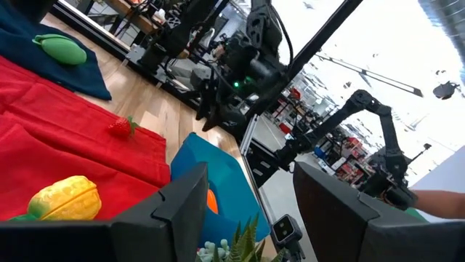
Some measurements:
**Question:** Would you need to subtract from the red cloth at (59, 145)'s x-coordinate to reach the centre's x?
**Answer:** no

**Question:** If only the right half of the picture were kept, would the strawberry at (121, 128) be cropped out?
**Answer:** yes

